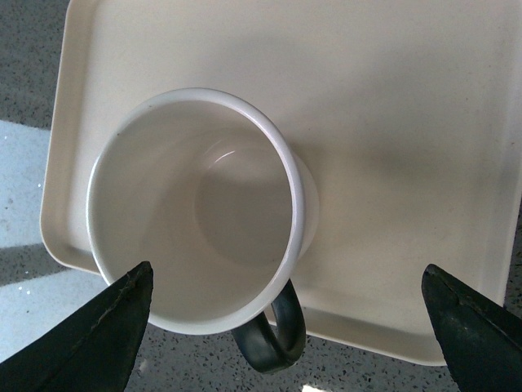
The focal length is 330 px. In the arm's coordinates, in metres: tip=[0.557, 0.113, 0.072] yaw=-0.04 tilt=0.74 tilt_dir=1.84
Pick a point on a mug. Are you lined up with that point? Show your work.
Mug: at (200, 192)
Going straight down, the gripper lands at: (294, 270)
Offset right in the picture: about -0.076 m
Offset up in the picture: about 0.046 m
Picture right, in the arm's axes = (cos(yaw), sin(yaw)) = (cos(-0.04), sin(-0.04)) = (0.999, -0.040)
Picture up, in the arm's axes = (-sin(yaw), cos(yaw)) = (0.040, 0.999)
Move = offset right * picture right + offset up * picture up = -0.076 * (0.999, -0.040) + 0.046 * (0.040, 0.999) = (-0.074, 0.049) m
Goal = tip + move = (0.557, 0.113) + (-0.074, 0.049) = (0.483, 0.162) m
Length of the move = sqrt((-0.074)^2 + 0.049^2) = 0.089 m
Lined up (within 0.02 m)? 0.089 >= 0.02, so no
